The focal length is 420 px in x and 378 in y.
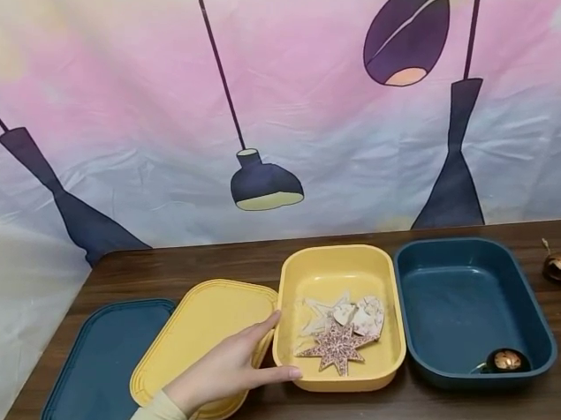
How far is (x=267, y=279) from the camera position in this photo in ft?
2.277

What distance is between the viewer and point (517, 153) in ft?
1.976

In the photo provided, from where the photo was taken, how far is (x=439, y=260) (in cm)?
62.3

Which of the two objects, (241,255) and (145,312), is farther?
(241,255)

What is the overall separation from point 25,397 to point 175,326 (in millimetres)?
233

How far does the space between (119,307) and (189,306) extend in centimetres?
12.9

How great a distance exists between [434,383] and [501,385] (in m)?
0.078

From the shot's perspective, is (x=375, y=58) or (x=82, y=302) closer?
(x=375, y=58)

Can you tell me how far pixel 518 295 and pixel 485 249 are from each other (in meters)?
0.091

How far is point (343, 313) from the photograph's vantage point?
1.943 ft

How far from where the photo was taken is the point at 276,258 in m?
0.744

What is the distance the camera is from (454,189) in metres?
0.659

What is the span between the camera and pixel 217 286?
67.6 cm

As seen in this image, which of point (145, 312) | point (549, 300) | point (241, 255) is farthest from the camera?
point (241, 255)

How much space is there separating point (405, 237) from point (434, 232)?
5.1 cm

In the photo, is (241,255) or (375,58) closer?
(375,58)

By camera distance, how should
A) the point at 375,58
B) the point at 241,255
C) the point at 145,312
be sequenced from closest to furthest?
1. the point at 375,58
2. the point at 145,312
3. the point at 241,255

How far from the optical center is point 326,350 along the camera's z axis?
21.70 inches

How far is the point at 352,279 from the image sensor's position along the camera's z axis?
637mm

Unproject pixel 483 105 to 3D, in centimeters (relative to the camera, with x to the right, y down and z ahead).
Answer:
(27.0, -15.4, 56.2)

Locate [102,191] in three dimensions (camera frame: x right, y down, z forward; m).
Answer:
(-0.291, -0.033, 0.697)

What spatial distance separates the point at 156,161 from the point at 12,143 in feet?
0.609

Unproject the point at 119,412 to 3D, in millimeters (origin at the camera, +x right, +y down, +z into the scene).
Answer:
(-211, 295, 525)
